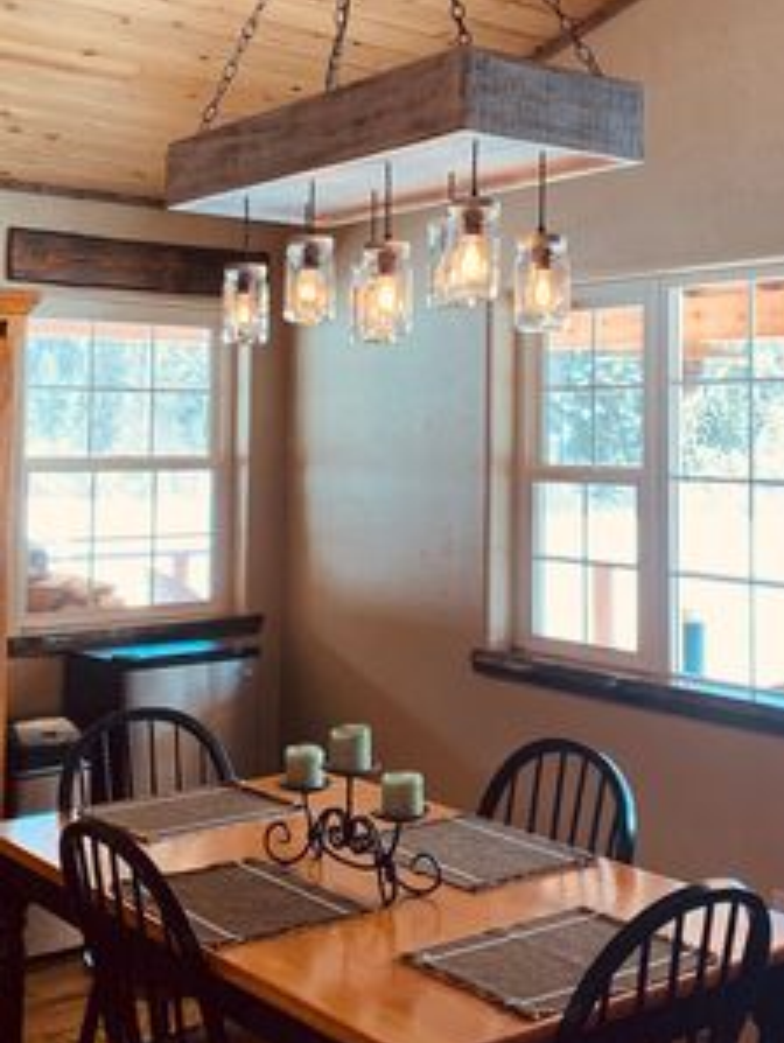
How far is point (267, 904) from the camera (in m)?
2.504
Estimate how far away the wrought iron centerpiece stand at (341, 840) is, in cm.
277.1
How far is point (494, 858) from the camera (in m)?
2.826
